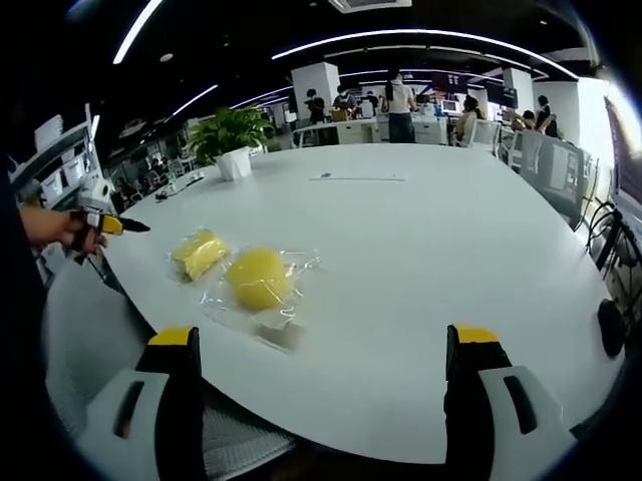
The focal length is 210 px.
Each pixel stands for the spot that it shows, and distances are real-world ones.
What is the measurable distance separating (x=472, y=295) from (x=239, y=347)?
26.9 cm

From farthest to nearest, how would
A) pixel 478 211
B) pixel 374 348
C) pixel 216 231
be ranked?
pixel 216 231 > pixel 478 211 > pixel 374 348

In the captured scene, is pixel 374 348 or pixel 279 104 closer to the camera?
pixel 374 348

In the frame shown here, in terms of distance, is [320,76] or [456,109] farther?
[320,76]

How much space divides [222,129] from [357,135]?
2.714 metres

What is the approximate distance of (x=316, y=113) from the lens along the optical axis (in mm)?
4217

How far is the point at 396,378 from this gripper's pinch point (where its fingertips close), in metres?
0.084

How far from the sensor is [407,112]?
2188 millimetres

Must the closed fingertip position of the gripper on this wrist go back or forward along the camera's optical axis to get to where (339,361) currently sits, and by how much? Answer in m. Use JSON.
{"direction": "forward", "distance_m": 0.039}

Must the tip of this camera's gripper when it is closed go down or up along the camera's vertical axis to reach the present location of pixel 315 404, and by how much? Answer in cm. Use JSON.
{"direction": "down", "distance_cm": 8.1}

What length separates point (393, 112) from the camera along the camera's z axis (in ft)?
7.377

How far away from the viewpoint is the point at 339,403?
13.1cm

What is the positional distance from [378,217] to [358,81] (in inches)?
249.68

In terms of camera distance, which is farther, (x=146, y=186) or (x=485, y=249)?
(x=146, y=186)

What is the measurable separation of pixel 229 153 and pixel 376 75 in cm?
599.6

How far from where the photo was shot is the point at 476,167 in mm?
624

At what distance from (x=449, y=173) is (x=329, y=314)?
2.012 feet

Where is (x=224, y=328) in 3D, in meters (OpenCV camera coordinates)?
(-0.115, 0.107, 0.213)

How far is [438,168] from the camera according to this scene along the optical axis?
627 mm

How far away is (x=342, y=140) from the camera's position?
3080 mm

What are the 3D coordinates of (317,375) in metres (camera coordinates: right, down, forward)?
(-0.004, 0.121, 0.157)

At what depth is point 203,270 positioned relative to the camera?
1.020 ft

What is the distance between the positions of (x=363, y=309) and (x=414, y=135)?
293.1 centimetres

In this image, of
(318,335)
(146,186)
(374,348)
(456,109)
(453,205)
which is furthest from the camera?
(146,186)

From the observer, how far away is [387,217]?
1.248 feet

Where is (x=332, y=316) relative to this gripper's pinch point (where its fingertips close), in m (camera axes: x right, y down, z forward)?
(0.000, 0.029, 0.086)

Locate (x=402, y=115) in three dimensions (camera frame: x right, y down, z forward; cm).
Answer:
(101.8, -154.1, 221.3)
